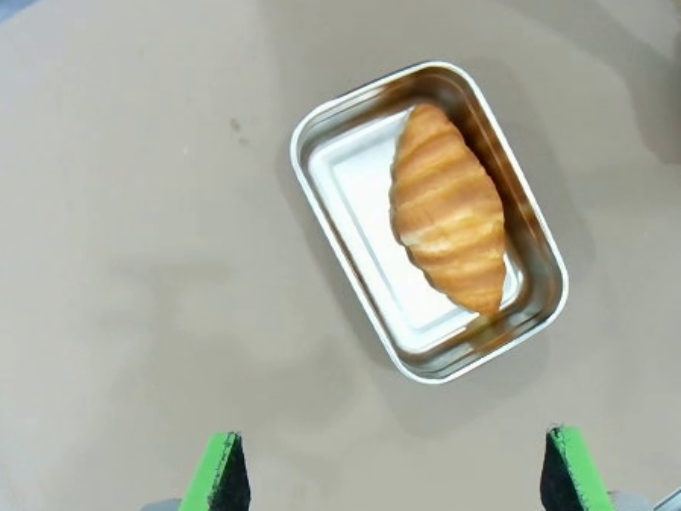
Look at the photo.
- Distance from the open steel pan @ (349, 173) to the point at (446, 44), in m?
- About 0.124m
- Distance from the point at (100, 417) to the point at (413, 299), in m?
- About 0.241m
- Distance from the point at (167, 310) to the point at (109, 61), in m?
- About 0.187m
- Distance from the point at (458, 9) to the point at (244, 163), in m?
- About 0.197m
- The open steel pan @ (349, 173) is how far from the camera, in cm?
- About 37.2cm
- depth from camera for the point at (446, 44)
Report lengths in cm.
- About 38.3cm
